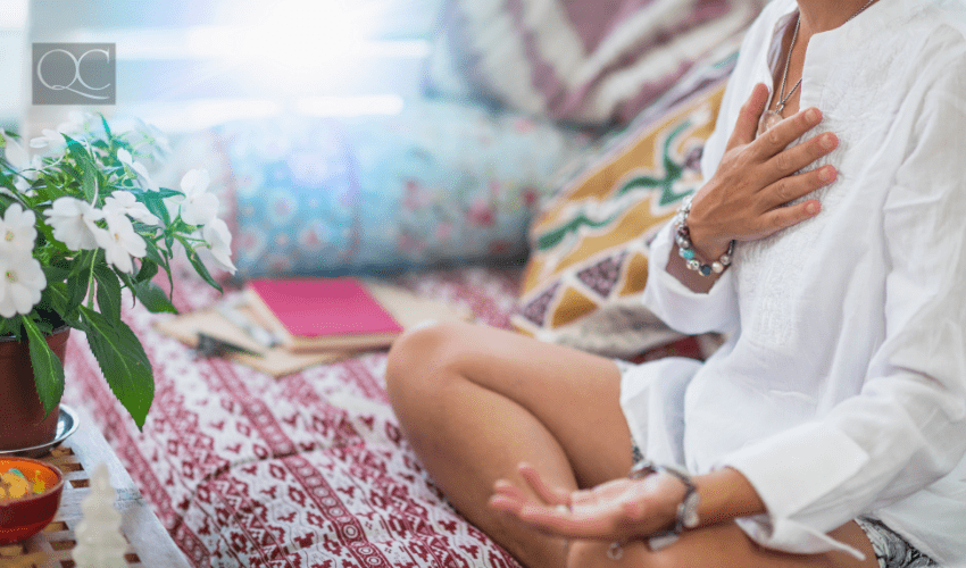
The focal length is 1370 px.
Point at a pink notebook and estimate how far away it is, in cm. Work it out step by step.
Pixel: (324, 309)
Opposite edges: (248, 287), (401, 326)
Size in pixels = sqrt((401 - 248)^2 + (326 - 287)^2) = 158 px
True size ≈ 21.2 cm
Distance = focal length * true size / size in pixels = 1370 * 21.2 / 158 = 183.8 cm
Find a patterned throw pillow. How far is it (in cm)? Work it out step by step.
Pixel: (382, 185)
Opposite edges: (171, 185), (586, 144)
Size in pixels = sqrt((586 - 171)^2 + (185 - 144)^2) = 417 px
True size ≈ 59.7 cm
Distance = focal length * true size / size in pixels = 1370 * 59.7 / 417 = 196.1 cm
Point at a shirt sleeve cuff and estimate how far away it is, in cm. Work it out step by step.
Pixel: (809, 482)
Opposite edges: (790, 551), (807, 424)
Size in pixels = sqrt((807 - 790)^2 + (551 - 424)^2) = 128 px
True size ≈ 11.3 cm
Distance = focal length * true size / size in pixels = 1370 * 11.3 / 128 = 120.9 cm
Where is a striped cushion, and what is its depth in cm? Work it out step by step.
Pixel: (619, 223)
Opposite edges: (556, 341), (731, 43)
Size in pixels = sqrt((731 - 556)^2 + (341 - 43)^2) = 346 px
True size ≈ 45.6 cm
Distance = focal length * true size / size in pixels = 1370 * 45.6 / 346 = 180.6 cm
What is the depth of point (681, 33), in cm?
196.1
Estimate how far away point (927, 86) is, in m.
1.228
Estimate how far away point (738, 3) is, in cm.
190.9
